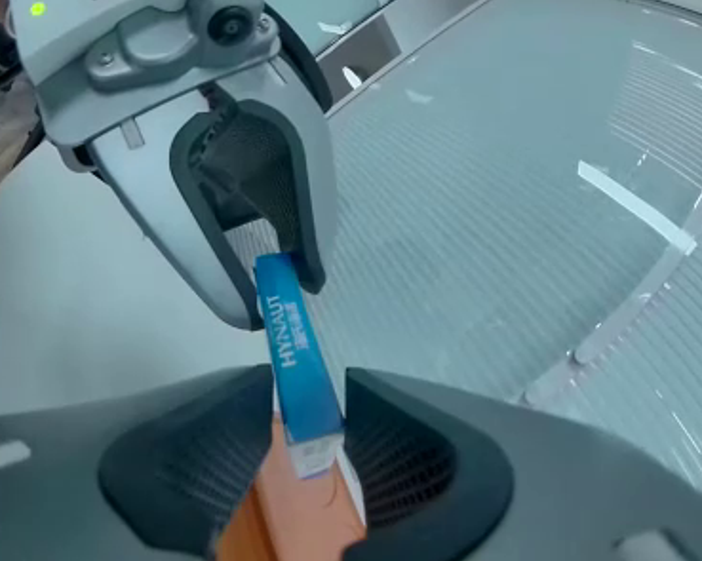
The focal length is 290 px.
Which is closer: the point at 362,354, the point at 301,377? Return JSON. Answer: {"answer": "point at 301,377"}
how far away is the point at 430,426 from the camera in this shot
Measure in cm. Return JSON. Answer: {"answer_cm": 7.6}
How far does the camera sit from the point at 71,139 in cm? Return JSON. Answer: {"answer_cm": 6.2}
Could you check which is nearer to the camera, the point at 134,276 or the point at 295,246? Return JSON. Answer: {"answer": "point at 295,246"}
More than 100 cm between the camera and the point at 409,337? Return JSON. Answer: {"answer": false}
